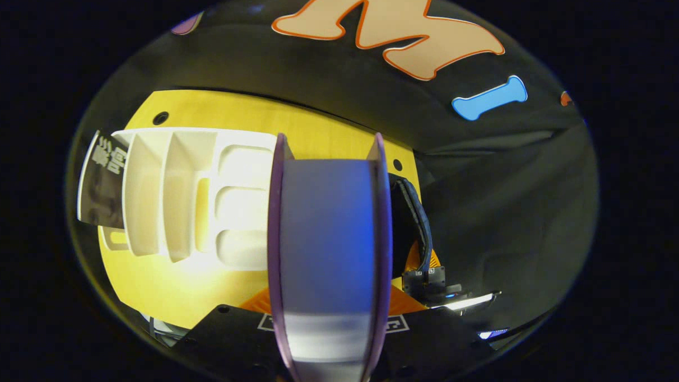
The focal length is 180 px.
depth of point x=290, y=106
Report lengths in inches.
19.5
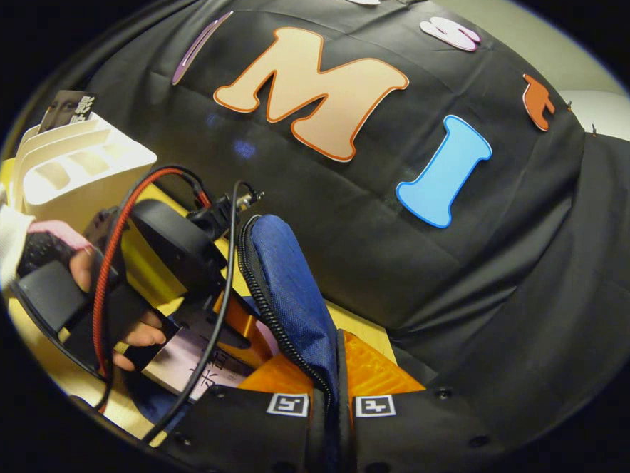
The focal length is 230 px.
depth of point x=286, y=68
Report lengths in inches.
15.2
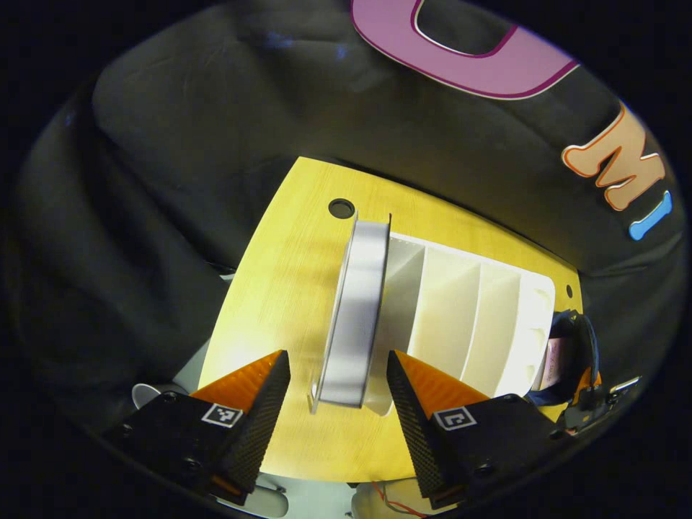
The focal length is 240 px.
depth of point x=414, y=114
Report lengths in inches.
10.5
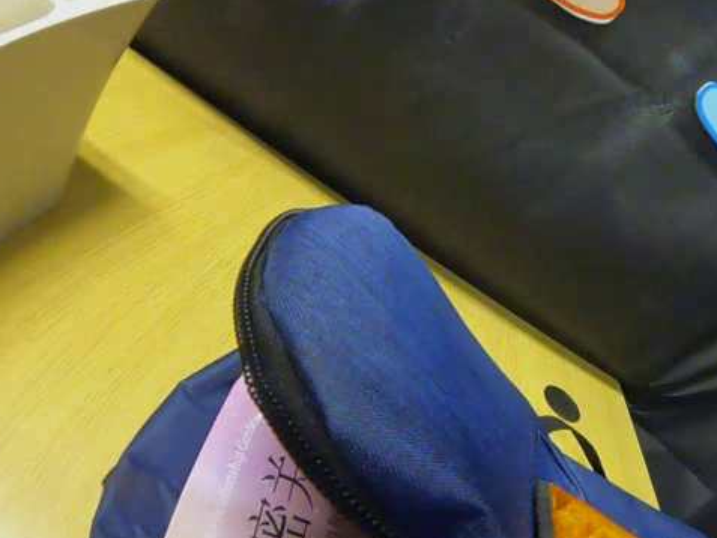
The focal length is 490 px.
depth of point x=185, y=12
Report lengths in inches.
19.4
